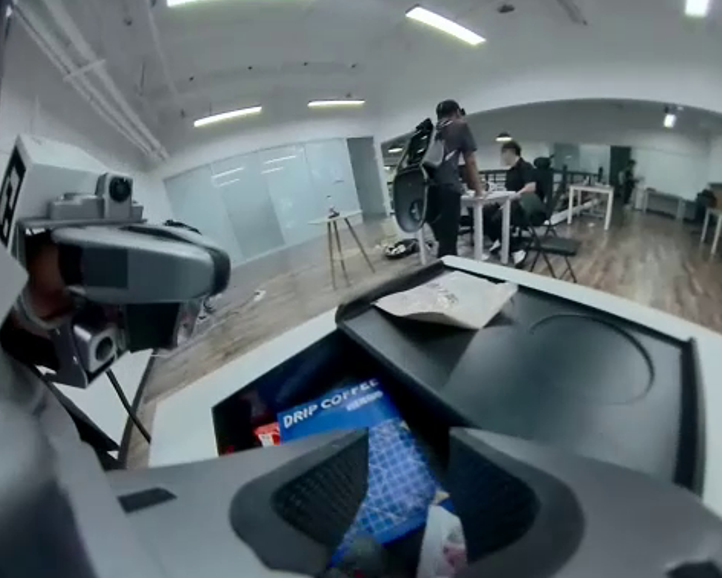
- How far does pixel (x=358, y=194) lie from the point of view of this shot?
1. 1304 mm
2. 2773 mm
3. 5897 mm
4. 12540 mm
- 3
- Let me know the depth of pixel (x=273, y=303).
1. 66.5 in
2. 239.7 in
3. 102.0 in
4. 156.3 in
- 3
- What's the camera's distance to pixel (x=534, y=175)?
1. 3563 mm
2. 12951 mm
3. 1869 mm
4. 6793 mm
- 3
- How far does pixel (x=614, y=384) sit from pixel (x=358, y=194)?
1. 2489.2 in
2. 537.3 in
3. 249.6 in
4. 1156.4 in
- 3
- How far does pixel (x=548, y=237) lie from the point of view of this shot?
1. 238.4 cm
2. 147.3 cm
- 2
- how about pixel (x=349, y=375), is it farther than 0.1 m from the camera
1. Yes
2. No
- 1
